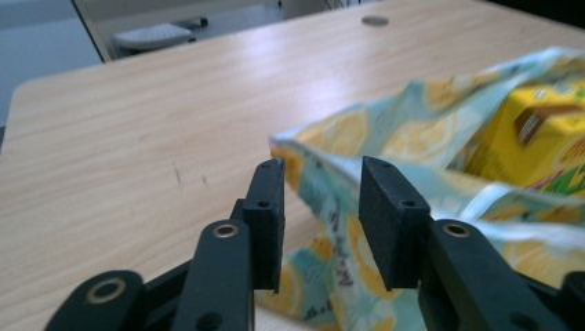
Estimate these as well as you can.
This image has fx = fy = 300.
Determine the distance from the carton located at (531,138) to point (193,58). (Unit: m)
0.420m
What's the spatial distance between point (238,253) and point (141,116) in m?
0.333m
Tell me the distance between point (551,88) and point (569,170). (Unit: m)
0.047m
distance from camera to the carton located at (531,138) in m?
0.160m
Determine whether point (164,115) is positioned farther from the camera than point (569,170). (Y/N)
Y
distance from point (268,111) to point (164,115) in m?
0.119m
